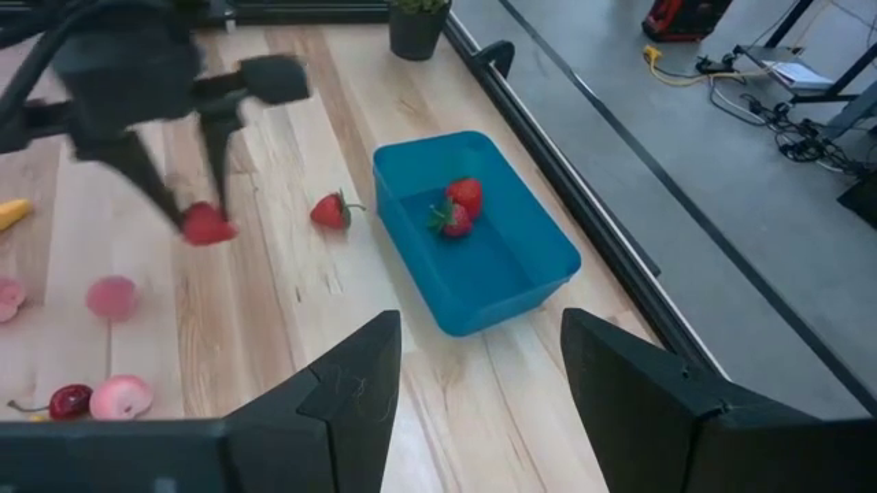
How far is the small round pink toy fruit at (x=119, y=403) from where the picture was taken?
Approximately 28.3 cm.
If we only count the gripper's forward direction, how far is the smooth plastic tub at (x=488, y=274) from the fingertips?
Approximately 29.9 cm.
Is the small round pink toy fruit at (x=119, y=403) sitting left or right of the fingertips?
Left.
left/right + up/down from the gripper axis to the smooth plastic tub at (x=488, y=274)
Right: 3.3 cm and down: 11.9 cm.
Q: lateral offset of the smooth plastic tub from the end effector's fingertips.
Right: 3.3 cm.
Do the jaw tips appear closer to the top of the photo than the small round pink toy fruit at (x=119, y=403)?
Yes.
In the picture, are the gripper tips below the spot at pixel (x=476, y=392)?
No.
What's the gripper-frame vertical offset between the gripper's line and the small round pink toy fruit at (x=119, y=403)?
Down: 13.7 cm.
